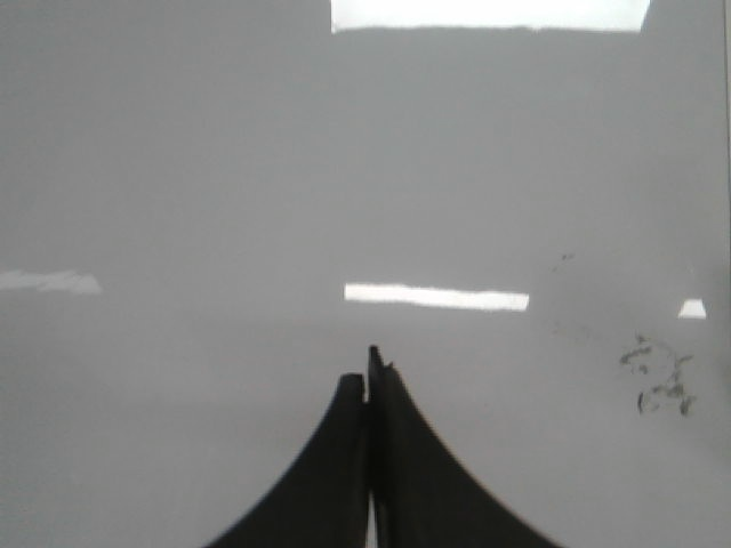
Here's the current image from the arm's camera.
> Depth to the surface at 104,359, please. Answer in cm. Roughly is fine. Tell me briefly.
Roughly 43 cm from the viewpoint.
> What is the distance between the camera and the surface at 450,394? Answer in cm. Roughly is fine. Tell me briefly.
About 42 cm from the camera.
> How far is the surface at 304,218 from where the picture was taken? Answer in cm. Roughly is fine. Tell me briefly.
Roughly 44 cm.
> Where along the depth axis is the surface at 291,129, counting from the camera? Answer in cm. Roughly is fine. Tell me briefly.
It's roughly 44 cm from the lens.
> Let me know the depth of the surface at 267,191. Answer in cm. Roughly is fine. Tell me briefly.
The surface at 267,191 sits about 44 cm away.
